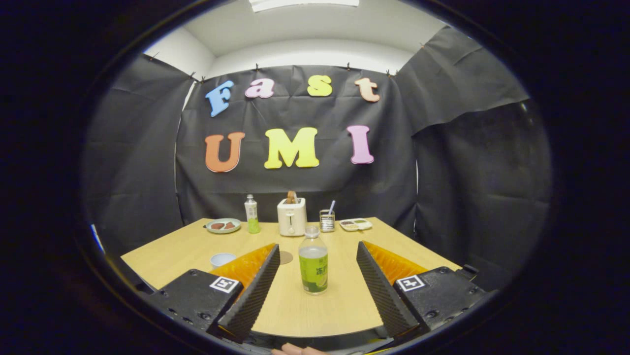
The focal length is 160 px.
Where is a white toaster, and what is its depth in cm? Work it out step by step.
Location: (292, 215)
Edge pixels: (278, 218), (306, 216)
Apparent size = √((306 - 278)² + (218 - 216)²) = 28 px
Actual size ≈ 12.5 cm
Depth = focal length · actual size / apparent size = 160 · 12.5 / 28 = 71.4 cm
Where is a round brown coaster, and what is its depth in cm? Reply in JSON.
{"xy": [286, 256], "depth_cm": 47.8}
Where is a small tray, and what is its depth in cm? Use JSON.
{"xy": [356, 224], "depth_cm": 74.9}
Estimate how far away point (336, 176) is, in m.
0.974
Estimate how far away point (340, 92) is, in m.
1.022
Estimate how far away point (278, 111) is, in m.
0.960
